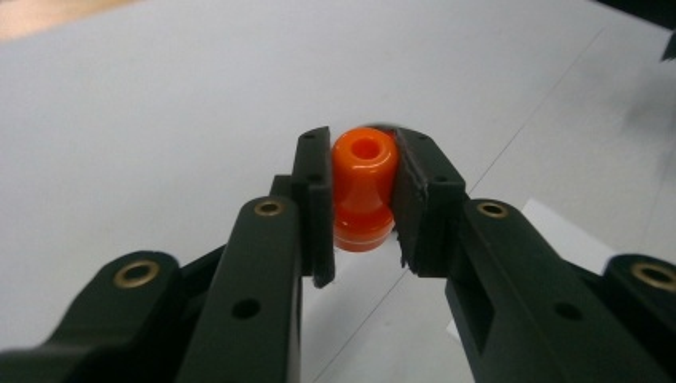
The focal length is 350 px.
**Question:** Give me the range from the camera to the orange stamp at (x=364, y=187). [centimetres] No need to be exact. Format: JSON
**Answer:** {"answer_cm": 10}

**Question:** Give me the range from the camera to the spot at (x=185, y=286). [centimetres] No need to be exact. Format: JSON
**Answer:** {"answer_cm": 7}

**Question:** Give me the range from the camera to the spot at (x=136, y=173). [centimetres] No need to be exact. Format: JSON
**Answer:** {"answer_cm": 18}

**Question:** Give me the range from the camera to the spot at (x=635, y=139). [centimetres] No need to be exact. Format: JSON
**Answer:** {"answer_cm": 25}

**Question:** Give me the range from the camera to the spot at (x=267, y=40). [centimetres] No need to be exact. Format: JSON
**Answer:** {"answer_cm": 27}

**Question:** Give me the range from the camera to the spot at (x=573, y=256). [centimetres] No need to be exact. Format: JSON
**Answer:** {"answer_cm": 19}

